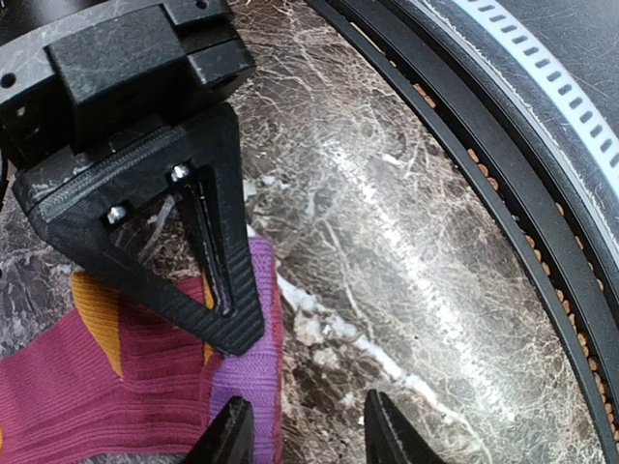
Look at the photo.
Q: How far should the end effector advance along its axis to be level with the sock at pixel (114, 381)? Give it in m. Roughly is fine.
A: 0.02 m
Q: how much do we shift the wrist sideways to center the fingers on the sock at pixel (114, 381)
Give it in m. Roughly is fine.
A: 0.09 m left
